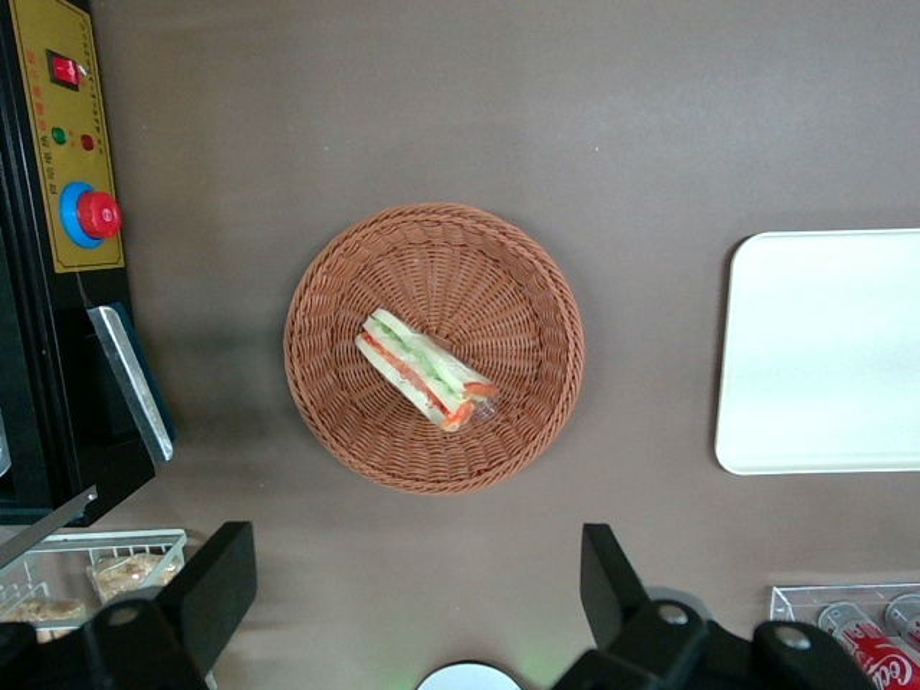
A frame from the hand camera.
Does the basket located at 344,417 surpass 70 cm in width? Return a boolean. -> false
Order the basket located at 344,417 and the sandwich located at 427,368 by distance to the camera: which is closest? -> the sandwich
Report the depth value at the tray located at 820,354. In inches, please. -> 23.3 in
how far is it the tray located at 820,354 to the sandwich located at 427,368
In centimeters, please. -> 42.3 cm
